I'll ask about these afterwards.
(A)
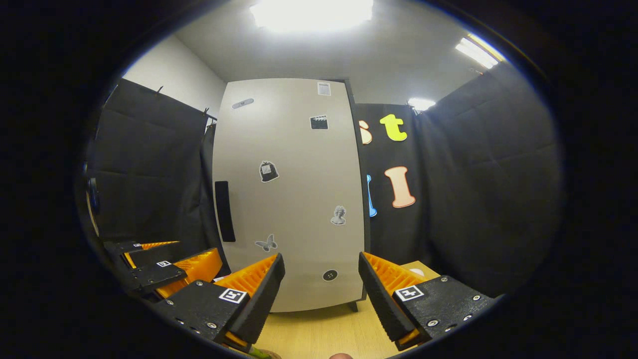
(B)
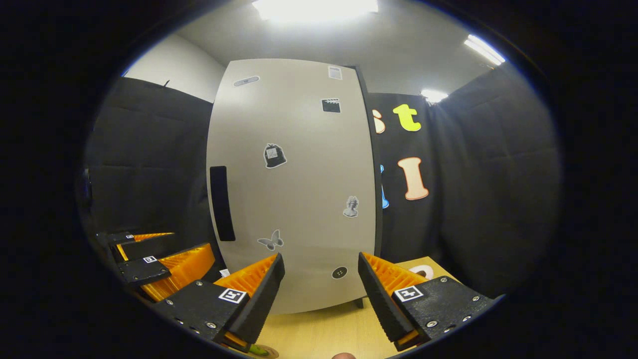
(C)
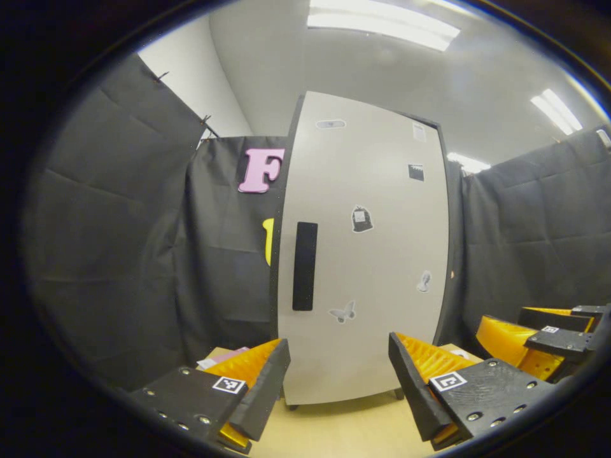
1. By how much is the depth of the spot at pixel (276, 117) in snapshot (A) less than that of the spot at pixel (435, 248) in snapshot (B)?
382 millimeters.
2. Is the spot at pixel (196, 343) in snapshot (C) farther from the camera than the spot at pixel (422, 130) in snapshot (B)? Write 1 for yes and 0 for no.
0
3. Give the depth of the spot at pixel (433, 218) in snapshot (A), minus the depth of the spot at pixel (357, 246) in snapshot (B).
472 millimeters.
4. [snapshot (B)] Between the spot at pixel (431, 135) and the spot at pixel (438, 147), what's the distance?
120 millimeters.
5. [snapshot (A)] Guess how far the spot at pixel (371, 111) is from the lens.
1129 millimeters.
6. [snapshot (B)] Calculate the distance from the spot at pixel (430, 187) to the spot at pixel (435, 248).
445 millimeters.
